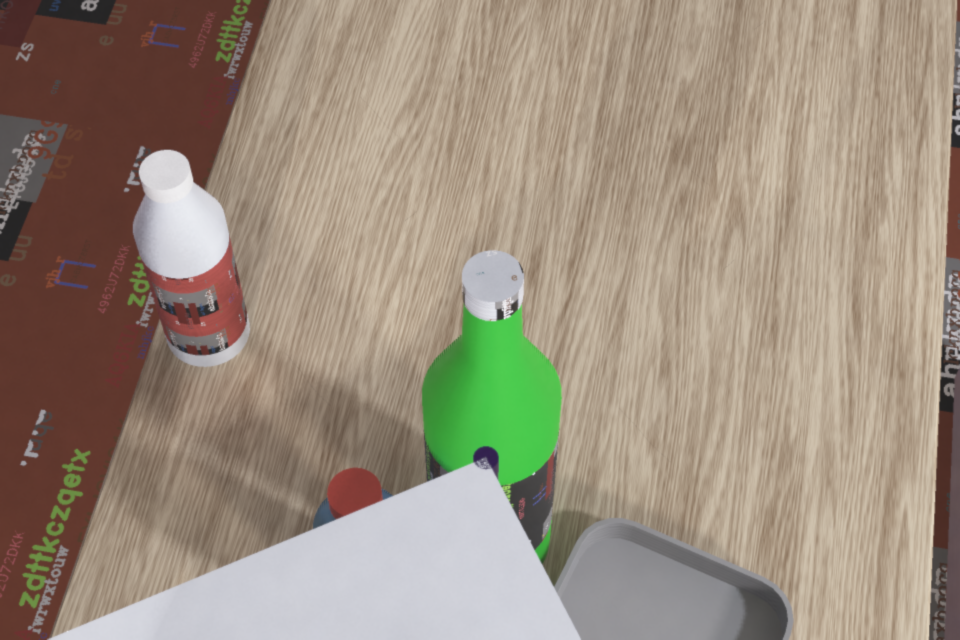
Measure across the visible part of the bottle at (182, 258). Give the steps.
True size: about 5.6 cm
Opposite edges: (144, 268), (231, 247)
Apparent size = sqrt((231 - 144)^2 + (268 - 247)^2) = 89 px
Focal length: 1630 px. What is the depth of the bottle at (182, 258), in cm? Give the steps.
Distance = focal length * true size / apparent size = 1630 * 5.6 / 89 = 102.6 cm
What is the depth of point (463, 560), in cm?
49.1
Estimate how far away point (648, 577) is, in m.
1.023
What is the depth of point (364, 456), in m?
1.072
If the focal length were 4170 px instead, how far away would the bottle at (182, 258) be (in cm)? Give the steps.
Distance = focal length * true size / apparent size = 4170 * 5.6 / 89 = 262.4 cm
